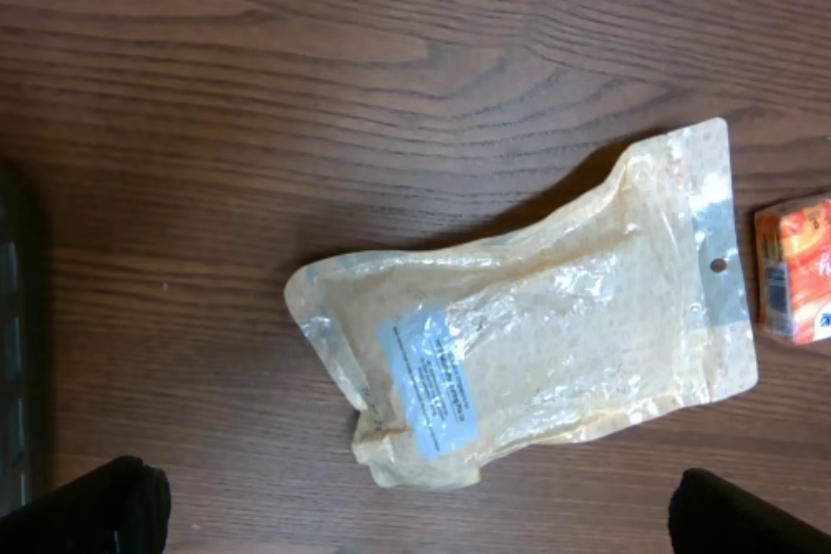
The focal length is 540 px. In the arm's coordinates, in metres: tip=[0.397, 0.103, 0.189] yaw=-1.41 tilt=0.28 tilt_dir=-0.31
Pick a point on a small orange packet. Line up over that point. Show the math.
Small orange packet: pixel (815, 231)
Going straight down, the gripper lands at: (367, 299)
Offset right in the picture ≈ 0.235 m
Offset up in the picture ≈ 0.031 m
Picture right, in the arm's axes = (cos(yaw), sin(yaw)) = (cos(-1.41), sin(-1.41)) = (0.160, -0.987)
Picture up, in the arm's axes = (-sin(yaw), cos(yaw)) = (0.987, 0.160)
Move = offset right * picture right + offset up * picture up = 0.235 * (0.160, -0.987) + 0.031 * (0.987, 0.160) = (0.068, -0.227) m
Goal = tip + move = (0.397, 0.103) + (0.068, -0.227) = (0.465, -0.124) m
Length of the move = sqrt(0.068^2 + (-0.227)^2) = 0.237 m
Lined up already (within 0.02 m)? 0.237 >= 0.02, so no
